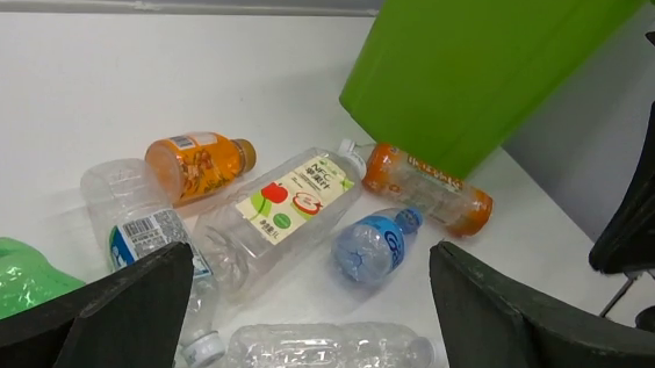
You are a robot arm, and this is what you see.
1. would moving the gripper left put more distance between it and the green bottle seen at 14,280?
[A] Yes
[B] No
[B]
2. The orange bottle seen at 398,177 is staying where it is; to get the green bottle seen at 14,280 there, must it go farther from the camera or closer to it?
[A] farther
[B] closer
[A]
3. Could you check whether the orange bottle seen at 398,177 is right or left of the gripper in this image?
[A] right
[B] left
[A]
